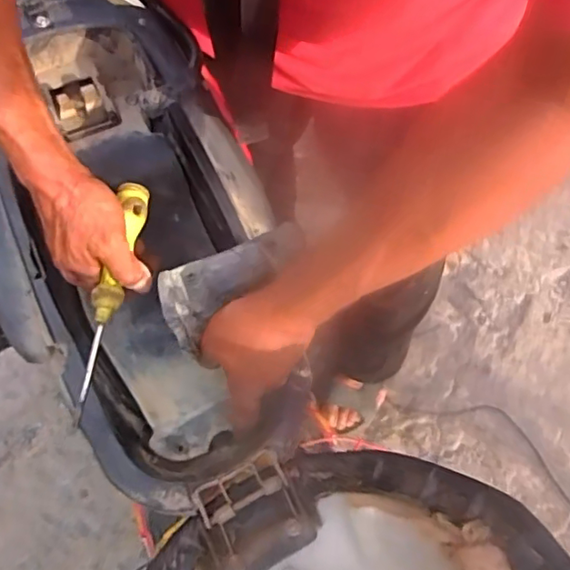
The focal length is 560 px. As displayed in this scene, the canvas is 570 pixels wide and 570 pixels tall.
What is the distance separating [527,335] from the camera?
49.07 inches

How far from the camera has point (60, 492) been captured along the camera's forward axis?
3.718 ft

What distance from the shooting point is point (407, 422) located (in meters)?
1.166

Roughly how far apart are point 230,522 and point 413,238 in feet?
0.909

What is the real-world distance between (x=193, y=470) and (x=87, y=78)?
15.89 inches

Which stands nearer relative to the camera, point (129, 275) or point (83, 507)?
point (129, 275)

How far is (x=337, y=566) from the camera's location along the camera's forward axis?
45.3 centimetres

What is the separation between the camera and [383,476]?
44.1 centimetres

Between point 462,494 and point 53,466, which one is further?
point 53,466

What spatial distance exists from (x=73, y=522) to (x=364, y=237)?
39.47 inches

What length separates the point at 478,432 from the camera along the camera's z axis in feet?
3.784

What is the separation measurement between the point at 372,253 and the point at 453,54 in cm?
25.3

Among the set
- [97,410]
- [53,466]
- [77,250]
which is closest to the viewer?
[77,250]

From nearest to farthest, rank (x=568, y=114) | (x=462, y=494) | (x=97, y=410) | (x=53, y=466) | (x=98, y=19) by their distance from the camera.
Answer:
(x=568, y=114) → (x=462, y=494) → (x=97, y=410) → (x=98, y=19) → (x=53, y=466)

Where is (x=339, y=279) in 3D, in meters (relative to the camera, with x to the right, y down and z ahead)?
(0.036, -0.006, 0.387)

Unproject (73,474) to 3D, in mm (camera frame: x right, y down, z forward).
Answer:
(-418, 361, 1152)

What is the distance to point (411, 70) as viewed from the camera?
0.521 m

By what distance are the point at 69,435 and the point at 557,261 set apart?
1.136 m

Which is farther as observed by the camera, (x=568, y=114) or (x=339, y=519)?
(x=339, y=519)

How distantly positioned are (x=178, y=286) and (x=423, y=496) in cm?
23.6

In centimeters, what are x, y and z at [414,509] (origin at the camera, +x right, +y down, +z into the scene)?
(8.6, 14.8, 40.5)

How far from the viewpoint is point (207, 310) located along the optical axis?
47.3cm

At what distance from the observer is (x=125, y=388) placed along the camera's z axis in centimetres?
56.3
